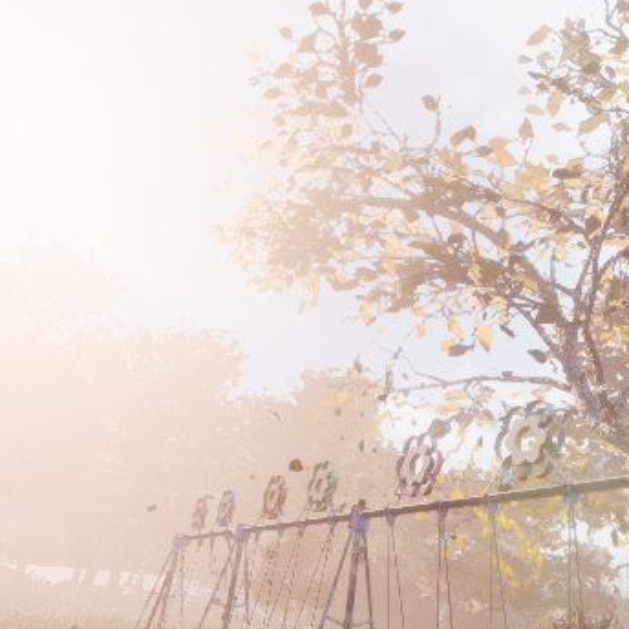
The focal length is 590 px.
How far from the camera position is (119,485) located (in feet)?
215

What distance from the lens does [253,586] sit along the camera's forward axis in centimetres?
4296

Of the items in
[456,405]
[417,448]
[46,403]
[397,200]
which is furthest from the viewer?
[46,403]

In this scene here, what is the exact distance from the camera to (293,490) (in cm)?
5655

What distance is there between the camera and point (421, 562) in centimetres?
5830

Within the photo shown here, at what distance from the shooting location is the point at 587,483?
22.4 feet

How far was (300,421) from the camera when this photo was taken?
198 feet

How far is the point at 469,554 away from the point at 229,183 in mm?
42717

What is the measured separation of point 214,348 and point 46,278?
71.4 feet

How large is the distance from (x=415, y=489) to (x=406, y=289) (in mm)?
12187

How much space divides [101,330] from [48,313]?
7347mm

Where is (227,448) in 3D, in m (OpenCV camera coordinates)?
(-10.99, 17.62, 75.25)

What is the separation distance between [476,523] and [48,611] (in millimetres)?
40237

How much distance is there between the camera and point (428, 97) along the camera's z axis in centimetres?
1953

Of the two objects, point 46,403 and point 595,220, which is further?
point 46,403

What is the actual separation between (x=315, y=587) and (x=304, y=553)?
9.02ft

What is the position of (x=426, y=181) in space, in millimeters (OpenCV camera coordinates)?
(3146, -3581, 16231)

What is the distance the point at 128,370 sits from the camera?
74.9 metres

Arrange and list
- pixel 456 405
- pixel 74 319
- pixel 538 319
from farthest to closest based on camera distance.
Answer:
1. pixel 74 319
2. pixel 456 405
3. pixel 538 319

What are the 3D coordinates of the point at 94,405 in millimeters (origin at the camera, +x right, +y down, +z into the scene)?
(-26347, 11231, 71780)

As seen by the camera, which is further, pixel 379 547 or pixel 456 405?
pixel 379 547

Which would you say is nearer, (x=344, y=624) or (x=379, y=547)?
(x=344, y=624)

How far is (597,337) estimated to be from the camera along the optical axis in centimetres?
4319
